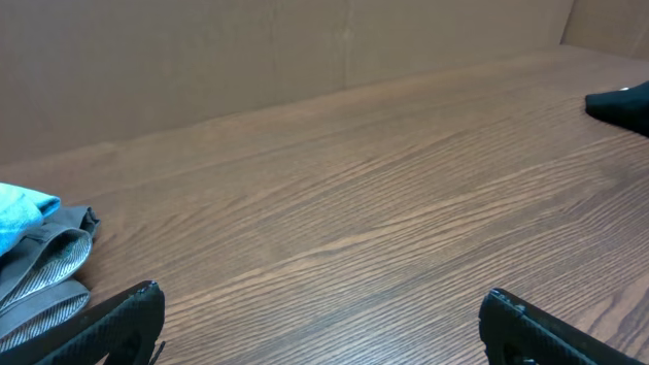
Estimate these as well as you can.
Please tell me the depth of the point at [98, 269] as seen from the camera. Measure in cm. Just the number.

32.1

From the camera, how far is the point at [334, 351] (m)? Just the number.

0.248

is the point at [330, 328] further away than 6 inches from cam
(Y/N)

Y

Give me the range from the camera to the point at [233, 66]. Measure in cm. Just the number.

56.6

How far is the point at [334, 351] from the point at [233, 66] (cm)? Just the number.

48.0

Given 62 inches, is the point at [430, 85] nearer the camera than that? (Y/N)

Y

